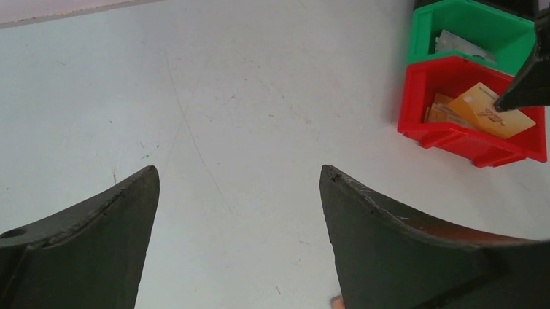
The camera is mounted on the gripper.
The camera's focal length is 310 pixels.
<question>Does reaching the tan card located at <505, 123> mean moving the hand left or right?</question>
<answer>right</answer>
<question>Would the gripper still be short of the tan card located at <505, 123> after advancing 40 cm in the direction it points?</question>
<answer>no</answer>
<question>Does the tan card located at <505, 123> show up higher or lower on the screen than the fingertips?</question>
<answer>higher</answer>
